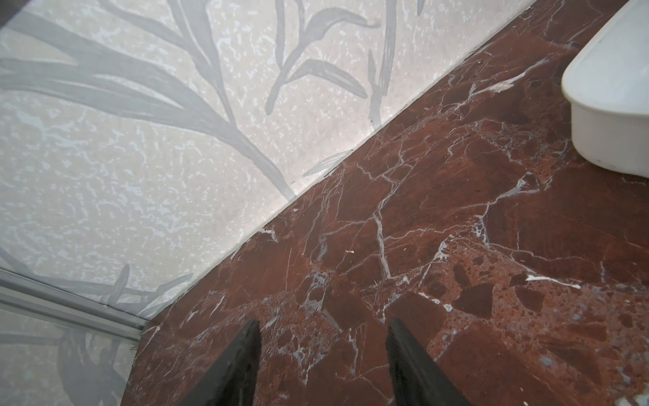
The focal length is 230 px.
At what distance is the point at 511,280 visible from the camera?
0.566ft

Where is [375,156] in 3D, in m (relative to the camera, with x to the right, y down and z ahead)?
(0.079, -0.065, 0.349)

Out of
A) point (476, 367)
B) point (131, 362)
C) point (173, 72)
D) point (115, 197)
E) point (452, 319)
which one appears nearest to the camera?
point (476, 367)

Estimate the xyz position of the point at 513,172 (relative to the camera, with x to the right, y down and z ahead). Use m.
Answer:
(0.185, -0.027, 0.221)

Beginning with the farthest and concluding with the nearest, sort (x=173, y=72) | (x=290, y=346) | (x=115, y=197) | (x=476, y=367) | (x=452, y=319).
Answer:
(x=115, y=197) > (x=173, y=72) > (x=290, y=346) > (x=452, y=319) > (x=476, y=367)

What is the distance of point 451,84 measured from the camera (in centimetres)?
35.4

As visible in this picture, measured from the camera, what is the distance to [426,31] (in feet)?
1.225

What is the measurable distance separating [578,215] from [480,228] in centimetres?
6.3

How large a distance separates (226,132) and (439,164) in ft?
1.003

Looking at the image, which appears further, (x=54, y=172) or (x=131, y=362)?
(x=131, y=362)

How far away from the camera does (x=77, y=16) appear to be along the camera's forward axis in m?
0.249

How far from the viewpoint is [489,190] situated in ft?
0.730

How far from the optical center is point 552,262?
16.6 centimetres

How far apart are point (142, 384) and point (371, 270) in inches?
14.60

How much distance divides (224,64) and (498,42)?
1.358ft

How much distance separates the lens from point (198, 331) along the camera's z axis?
1.080 ft

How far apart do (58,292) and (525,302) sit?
61.4 centimetres

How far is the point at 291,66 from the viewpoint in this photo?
13.32 inches

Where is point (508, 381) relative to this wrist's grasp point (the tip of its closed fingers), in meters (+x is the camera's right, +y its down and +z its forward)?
(0.118, 0.055, 0.050)

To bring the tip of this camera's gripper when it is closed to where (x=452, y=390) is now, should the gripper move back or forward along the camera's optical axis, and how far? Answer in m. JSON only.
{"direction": "back", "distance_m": 0.035}

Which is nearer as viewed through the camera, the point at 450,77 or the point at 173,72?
the point at 173,72

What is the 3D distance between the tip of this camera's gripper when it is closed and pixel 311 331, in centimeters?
16.1

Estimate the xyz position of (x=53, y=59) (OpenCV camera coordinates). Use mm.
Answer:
(-306, -150, 257)

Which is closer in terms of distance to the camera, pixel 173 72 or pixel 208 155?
pixel 173 72

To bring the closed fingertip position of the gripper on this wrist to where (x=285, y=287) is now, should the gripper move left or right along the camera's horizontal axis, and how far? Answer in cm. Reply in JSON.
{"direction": "left", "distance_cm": 4.8}

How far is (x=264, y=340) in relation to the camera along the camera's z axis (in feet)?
0.853

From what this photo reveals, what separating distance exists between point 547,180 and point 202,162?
42.2 centimetres
